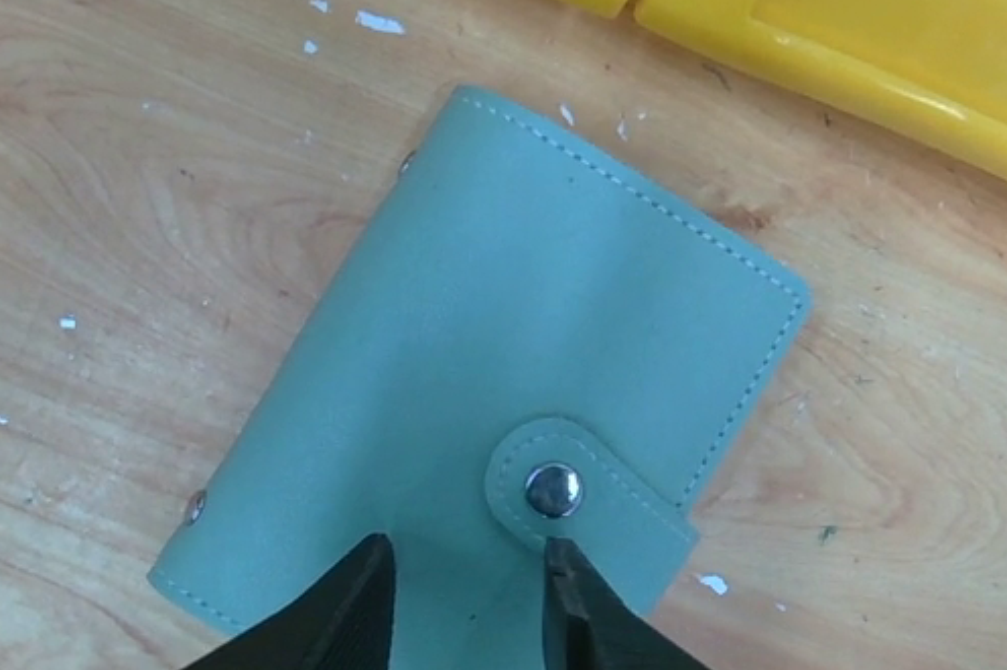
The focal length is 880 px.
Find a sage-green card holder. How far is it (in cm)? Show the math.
Position in the image: (553, 327)
Endpoints: (307, 325), (682, 560)
Size in the image = √((682 − 307)² + (560 − 325)²) = 443 px
Actual size ≈ 7.9 cm
Distance from the camera = focal length × actual size / size in the image = 880 × 7.9 / 443 = 15.7 cm
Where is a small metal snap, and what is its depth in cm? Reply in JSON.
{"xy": [553, 484], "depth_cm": 15.0}
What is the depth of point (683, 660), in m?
0.09
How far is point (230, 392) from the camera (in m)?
0.16
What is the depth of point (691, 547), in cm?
16.0
